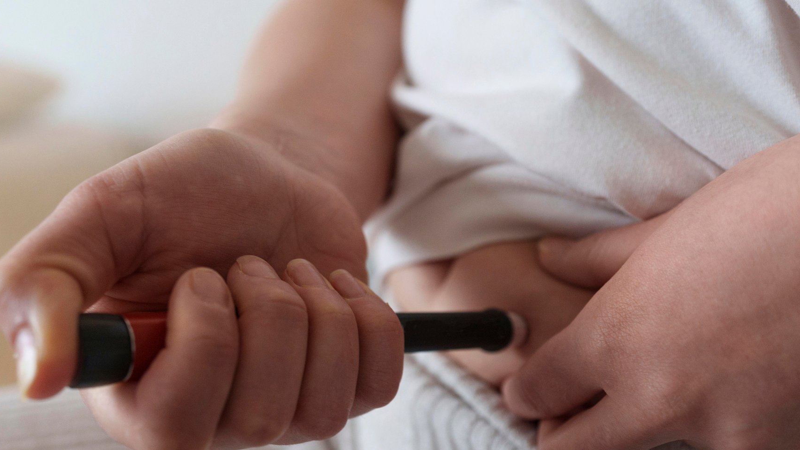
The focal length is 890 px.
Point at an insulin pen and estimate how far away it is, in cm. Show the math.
Location: (149, 328)
Opposite edges: (80, 348), (523, 328)
Size in the image = sqrt((523 - 80)^2 + (348 - 328)^2) = 443 px
True size: about 14.0 cm
Depth = focal length * true size / size in the image = 890 * 14.0 / 443 = 28.1 cm
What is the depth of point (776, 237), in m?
0.308
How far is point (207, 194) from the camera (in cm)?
34.3
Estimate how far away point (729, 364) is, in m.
0.316
